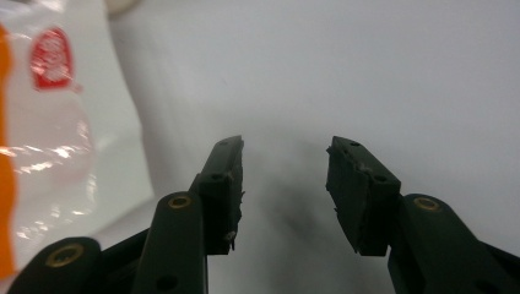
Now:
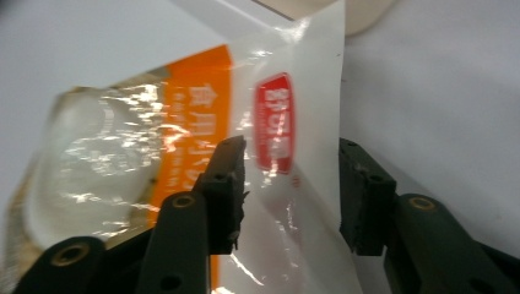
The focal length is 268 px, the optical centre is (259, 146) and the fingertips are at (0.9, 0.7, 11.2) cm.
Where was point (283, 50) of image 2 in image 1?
[52, 15]
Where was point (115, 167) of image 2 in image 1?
out of view
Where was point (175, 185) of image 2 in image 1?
out of view
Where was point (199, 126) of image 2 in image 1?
out of view
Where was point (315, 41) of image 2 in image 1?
[79, 10]
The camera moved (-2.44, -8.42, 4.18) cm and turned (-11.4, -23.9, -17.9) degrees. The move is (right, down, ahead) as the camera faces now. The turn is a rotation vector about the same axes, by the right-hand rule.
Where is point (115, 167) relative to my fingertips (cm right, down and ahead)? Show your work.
Same point in image 1: out of view, so can't triangulate
Depth ≈ 13.9 cm
Right of the camera = (x - centre x) * depth / focal length = (115 - 259) * 13.9 / 268 = -7.5 cm
Down from the camera = (y - centre y) * depth / focal length = (167 - 146) * 13.9 / 268 = 1.1 cm
Offset = (right, down, depth) - fingertips = (-7.5, 1.1, 13.9) - (0.9, 0.7, 11.2) = (-8.4, 0.4, 2.7) cm
Between the fingers? no
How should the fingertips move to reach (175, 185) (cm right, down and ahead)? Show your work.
Same point in image 1: out of view, so can't triangulate
Depth ≈ 12.6 cm
Right of the camera = (x - centre x) * depth / focal length = (175 - 259) * 12.6 / 268 = -3.9 cm
Down from the camera = (y - centre y) * depth / focal length = (185 - 146) * 12.6 / 268 = 1.8 cm
Offset = (right, down, depth) - fingertips = (-3.9, 1.8, 12.6) - (0.9, 0.7, 11.2) = (-4.8, 1.1, 1.4) cm
Between the fingers? maybe
